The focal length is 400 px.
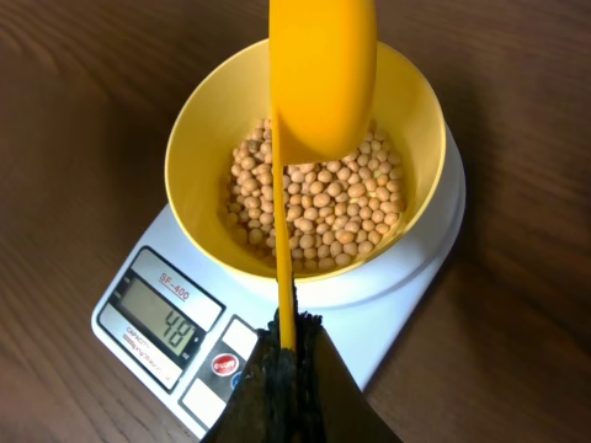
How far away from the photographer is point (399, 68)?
170 mm

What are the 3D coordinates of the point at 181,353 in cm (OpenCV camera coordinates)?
(-6.2, 7.2, 21.5)

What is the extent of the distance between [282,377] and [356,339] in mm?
126

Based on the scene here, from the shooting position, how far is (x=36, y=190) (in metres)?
0.30

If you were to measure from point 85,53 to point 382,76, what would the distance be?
29.0 centimetres

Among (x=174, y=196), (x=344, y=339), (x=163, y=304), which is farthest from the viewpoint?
(x=163, y=304)

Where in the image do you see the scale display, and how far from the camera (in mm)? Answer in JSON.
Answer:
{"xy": [161, 319], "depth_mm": 223}

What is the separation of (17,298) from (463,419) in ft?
0.94

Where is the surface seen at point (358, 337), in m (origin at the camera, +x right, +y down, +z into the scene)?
(0.030, 0.056, 0.194)

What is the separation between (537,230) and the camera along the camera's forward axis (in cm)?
21.6

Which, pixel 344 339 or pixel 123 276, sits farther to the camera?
pixel 123 276

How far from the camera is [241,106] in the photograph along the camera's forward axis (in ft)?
0.68

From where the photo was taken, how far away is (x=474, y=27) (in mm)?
268

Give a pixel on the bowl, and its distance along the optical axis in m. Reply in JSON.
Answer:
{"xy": [205, 135], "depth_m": 0.196}

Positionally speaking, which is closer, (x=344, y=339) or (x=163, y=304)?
(x=344, y=339)

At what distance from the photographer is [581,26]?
0.25 m

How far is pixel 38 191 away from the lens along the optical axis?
299 mm

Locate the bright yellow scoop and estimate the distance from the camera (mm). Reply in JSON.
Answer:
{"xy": [320, 74], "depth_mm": 115}

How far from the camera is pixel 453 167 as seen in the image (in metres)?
0.20

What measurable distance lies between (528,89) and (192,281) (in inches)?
9.07
